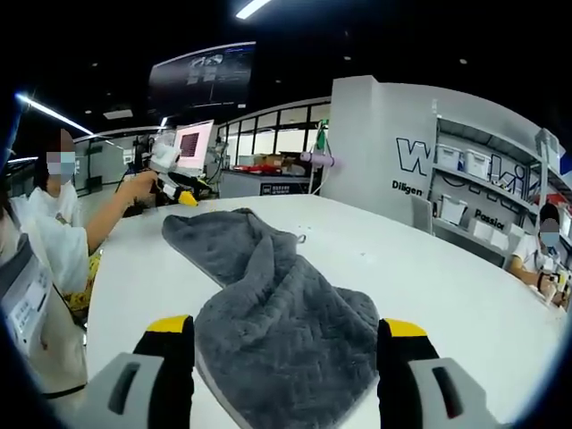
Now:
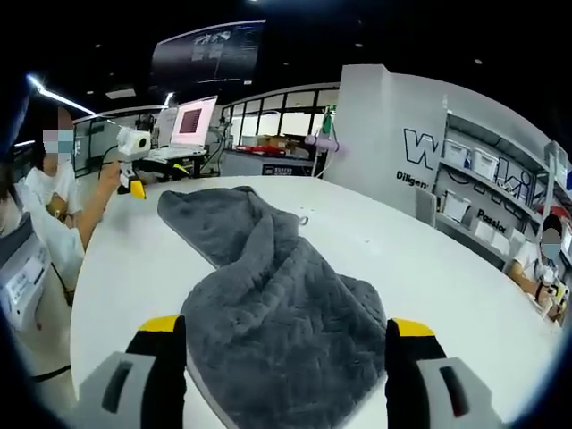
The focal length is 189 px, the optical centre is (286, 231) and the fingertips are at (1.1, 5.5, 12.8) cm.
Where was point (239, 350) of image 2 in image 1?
[247, 357]
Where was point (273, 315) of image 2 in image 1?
[276, 326]
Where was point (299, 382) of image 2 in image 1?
[302, 382]
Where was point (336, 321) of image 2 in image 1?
[333, 329]
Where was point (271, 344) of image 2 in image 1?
[275, 351]
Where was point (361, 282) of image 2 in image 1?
[357, 293]
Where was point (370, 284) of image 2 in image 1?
[365, 294]
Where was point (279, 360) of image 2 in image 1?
[283, 364]
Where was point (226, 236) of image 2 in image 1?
[230, 257]
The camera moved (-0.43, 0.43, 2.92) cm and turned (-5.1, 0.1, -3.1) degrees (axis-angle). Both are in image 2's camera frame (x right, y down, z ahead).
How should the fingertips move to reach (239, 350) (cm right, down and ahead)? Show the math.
In image 1: (247, 357)
Lens distortion: too large to triangulate
Estimated depth ≈ 15.5 cm
Right of the camera ≈ -4.7 cm
Down from the camera ≈ 11.8 cm
From the fingertips = (right, down, depth) − fingertips = (-4.7, 11.8, 15.5) − (1.1, 5.5, 12.8) = (-5.8, 6.3, 2.7) cm
Would the fingertips close on that exact spot? no
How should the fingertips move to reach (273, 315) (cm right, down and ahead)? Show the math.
In image 1: (276, 326)
Lens distortion: too large to triangulate
Estimated depth ≈ 19.6 cm
Right of the camera ≈ -1.5 cm
Down from the camera ≈ 9.4 cm
From the fingertips = (right, down, depth) − fingertips = (-1.5, 9.4, 19.6) − (1.1, 5.5, 12.8) = (-2.6, 3.9, 6.8) cm
Would the fingertips close on that exact spot? no
